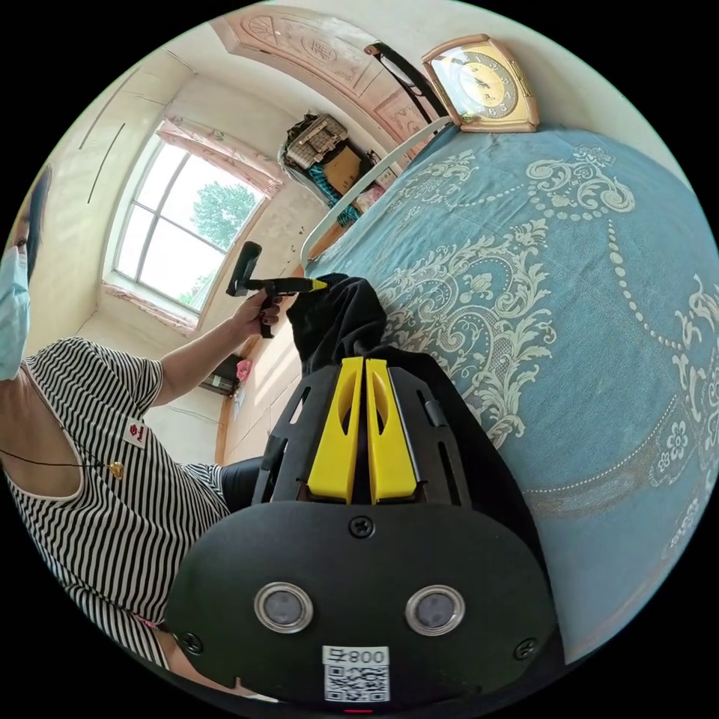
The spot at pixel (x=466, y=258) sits 10.5 in from the camera.
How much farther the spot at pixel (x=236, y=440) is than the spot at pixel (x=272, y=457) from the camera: 88.8 in.
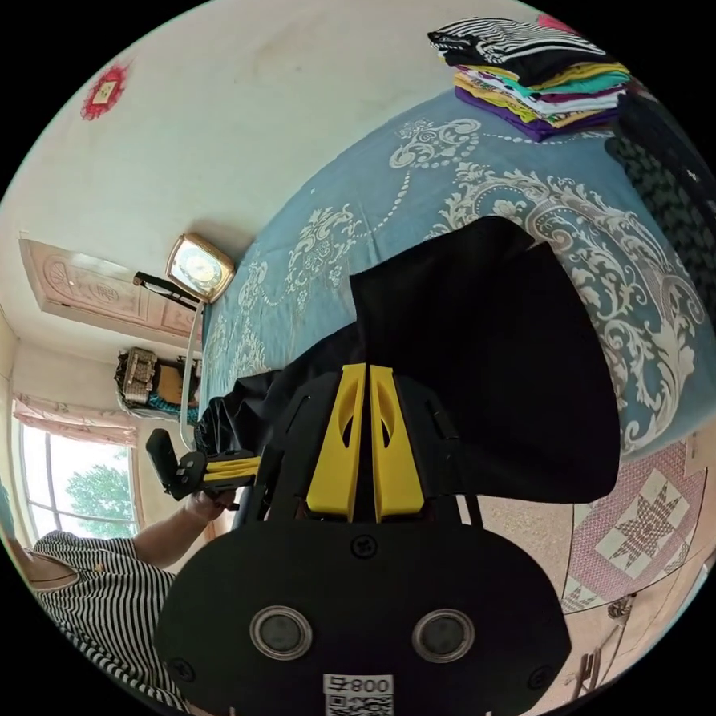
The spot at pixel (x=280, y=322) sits 20.4 in from the camera.
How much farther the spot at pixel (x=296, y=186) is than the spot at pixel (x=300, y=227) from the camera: 3.5 in.
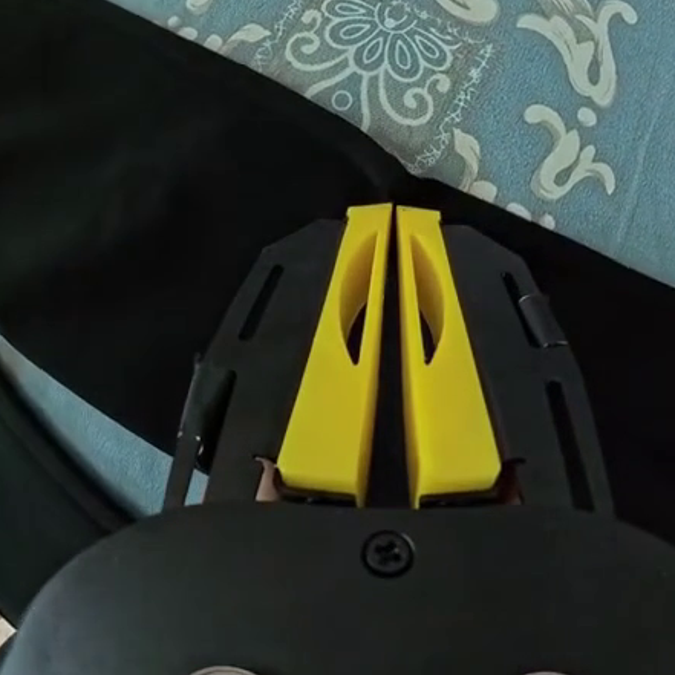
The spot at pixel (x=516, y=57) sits 6.1 in from the camera.
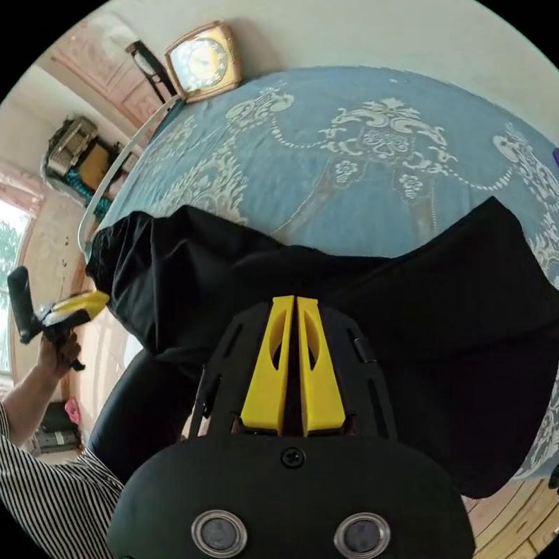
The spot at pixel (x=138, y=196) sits 20.8 in from the camera.
